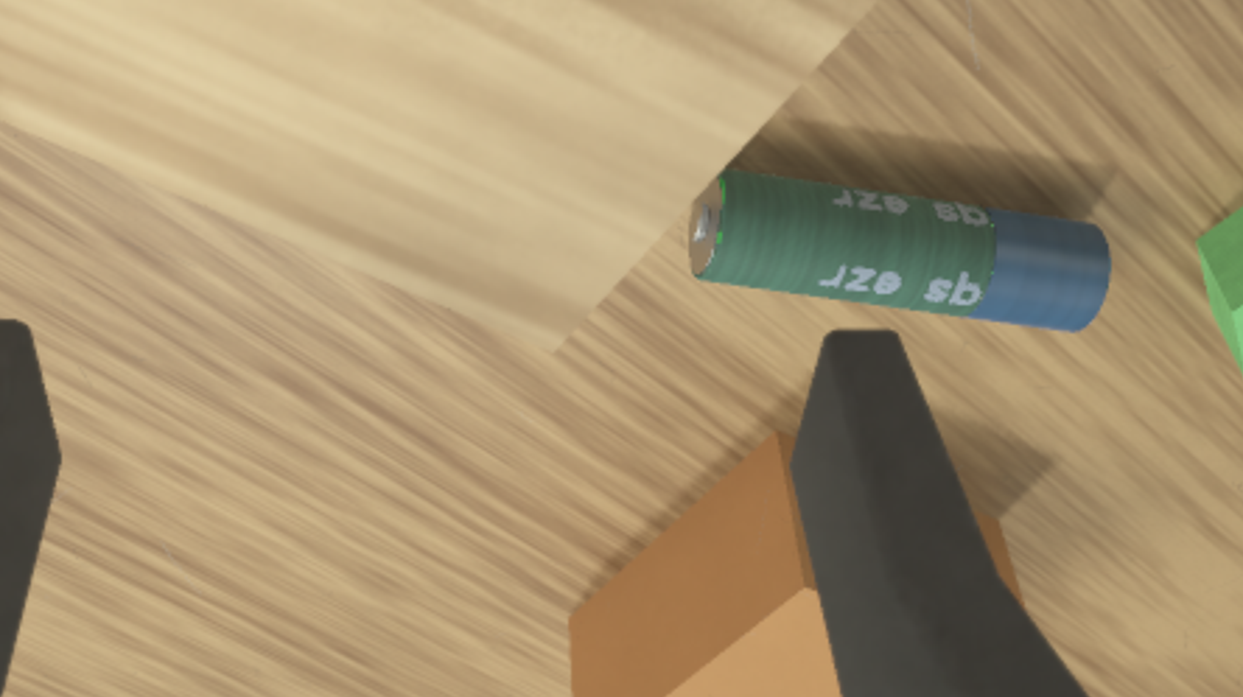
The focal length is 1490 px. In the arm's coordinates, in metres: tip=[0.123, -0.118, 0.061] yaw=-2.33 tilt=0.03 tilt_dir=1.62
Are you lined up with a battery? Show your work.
Battery: at (900, 250)
Where the gripper would land: (441, 24)
Offset right in the image ≈ 0.056 m
Offset up in the image ≈ -0.023 m
Image right, in the arm's axes = (cos(yaw), sin(yaw)) = (cos(-2.33), sin(-2.33)) = (-0.688, -0.725)
Image up, in the arm's axes = (-sin(yaw), cos(yaw)) = (0.725, -0.688)
Move = offset right · image right + offset up · image up = 0.056 · (-0.688, -0.725) + (-0.023) · (0.725, -0.688) = (-0.055, -0.025) m
Target = tip + move = (0.123, -0.118) + (-0.055, -0.025) = (0.068, -0.143) m
Length of the move = √((-0.055)² + (-0.025)²) = 0.060 m
Lined up (within 0.02 m)? 0.060 ≥ 0.02, so no
